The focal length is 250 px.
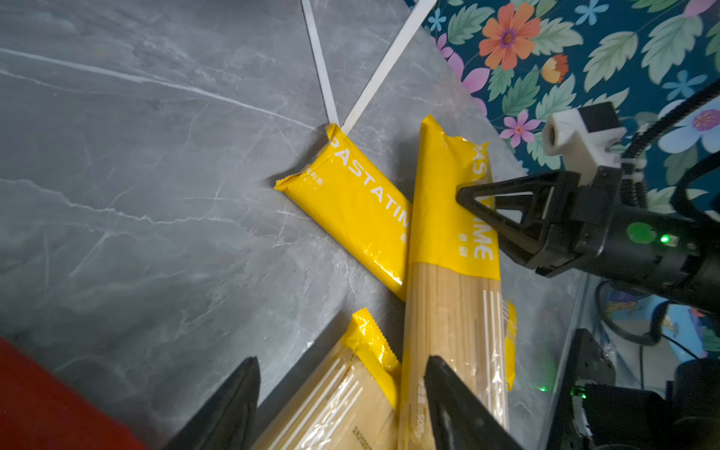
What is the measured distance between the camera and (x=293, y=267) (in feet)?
0.667

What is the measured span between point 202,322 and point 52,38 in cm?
22.1

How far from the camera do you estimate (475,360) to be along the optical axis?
18.8cm

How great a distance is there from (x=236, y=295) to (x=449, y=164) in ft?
0.749

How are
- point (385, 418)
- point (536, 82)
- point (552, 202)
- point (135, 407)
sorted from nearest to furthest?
point (135, 407) → point (385, 418) → point (552, 202) → point (536, 82)

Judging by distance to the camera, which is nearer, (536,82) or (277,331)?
(277,331)

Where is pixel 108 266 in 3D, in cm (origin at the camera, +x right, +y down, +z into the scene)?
(-14.5, 2.2, 15.3)

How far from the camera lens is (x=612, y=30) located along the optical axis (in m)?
0.349

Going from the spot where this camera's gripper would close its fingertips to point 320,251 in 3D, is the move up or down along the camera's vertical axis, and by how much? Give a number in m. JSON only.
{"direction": "up", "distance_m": 0.031}

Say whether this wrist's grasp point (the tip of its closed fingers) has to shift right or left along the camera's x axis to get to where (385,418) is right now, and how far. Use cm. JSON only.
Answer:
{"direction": "right", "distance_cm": 2.8}

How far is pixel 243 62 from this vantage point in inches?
9.74

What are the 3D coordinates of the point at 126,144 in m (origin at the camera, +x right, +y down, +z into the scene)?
(-0.157, -0.055, 0.179)

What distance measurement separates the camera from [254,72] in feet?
0.816

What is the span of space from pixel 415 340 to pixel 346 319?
56 millimetres

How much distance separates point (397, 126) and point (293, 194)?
0.599 ft

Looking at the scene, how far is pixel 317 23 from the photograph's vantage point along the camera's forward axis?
31.6 centimetres

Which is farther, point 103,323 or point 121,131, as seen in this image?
point 121,131

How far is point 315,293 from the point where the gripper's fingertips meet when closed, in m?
0.113

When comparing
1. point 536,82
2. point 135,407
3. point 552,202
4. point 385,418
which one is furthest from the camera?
point 536,82

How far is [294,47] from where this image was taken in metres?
0.285

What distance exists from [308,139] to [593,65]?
17.76 inches

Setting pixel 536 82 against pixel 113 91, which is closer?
pixel 113 91

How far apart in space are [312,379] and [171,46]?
0.280 m

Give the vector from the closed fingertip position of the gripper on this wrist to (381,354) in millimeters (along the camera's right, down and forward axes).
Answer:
(28, 40, 97)

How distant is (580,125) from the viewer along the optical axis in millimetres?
223

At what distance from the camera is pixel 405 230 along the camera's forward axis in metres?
0.236

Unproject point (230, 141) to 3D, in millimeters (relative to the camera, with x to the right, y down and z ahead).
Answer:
(-99, -69, 215)
